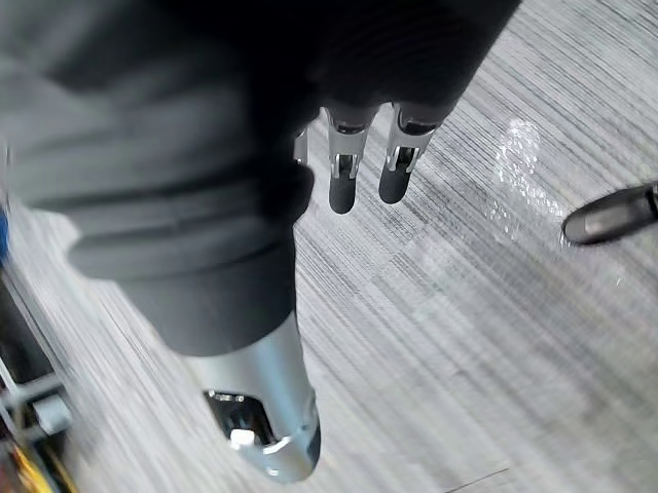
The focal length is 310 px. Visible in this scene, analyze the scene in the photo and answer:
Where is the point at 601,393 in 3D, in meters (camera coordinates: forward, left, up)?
(0.517, -0.472, -0.226)

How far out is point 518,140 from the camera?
1.719 ft

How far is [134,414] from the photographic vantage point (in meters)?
1.36

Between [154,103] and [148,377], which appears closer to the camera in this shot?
[154,103]

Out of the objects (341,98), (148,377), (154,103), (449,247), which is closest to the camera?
(154,103)

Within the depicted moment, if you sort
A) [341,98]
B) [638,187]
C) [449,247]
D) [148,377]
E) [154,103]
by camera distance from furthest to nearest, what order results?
[148,377] → [449,247] → [638,187] → [341,98] → [154,103]

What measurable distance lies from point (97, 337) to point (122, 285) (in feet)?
5.56

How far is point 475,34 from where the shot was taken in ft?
0.21

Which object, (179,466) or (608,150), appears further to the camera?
(179,466)

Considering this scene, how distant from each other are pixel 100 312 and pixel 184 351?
1563mm

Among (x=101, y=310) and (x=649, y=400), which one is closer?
(x=649, y=400)

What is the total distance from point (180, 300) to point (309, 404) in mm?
59

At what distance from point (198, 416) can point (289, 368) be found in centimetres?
116.5

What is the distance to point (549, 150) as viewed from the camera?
1.661 ft

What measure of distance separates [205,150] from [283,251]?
0.03 meters

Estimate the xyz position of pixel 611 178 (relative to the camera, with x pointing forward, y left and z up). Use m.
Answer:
(0.475, -0.447, 0.126)

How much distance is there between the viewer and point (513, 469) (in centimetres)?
60.2

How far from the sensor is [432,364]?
0.65 meters

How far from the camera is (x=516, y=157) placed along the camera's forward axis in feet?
1.74

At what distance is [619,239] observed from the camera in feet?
1.58

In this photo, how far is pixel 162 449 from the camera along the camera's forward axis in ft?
4.17

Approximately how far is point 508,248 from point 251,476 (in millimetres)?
967

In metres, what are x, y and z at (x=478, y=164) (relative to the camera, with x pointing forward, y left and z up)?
(0.557, -0.282, 0.170)
